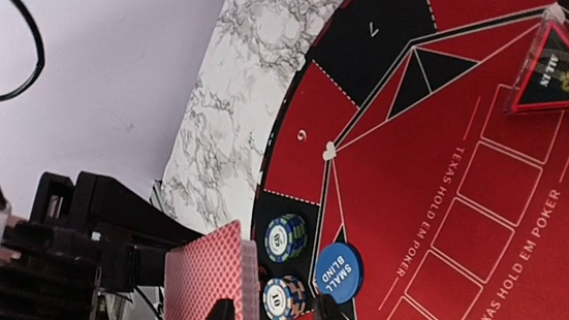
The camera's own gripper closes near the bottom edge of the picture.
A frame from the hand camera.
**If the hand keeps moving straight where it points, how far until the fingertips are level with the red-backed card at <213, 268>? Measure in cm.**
The red-backed card at <213, 268> is 2.8 cm ahead.

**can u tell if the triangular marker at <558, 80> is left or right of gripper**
Confirmed: right.

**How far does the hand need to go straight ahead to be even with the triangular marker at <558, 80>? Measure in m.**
That'd be 0.085 m.

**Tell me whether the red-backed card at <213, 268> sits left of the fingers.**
yep

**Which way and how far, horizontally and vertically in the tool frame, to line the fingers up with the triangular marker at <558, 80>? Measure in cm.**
Move the gripper 15.7 cm right and 4.7 cm up.

